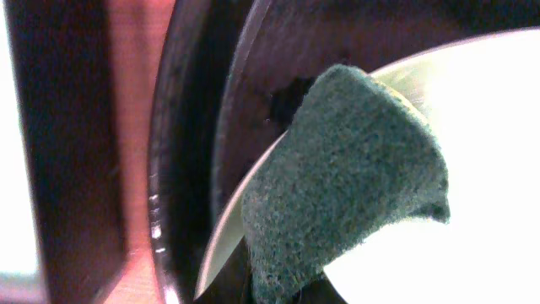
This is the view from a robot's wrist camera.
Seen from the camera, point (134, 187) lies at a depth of 0.108 meters.
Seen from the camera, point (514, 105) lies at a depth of 0.100 meters.
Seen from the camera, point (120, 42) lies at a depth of 0.098 meters.
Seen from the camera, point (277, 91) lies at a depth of 0.097 meters.
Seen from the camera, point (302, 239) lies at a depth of 0.072 meters.
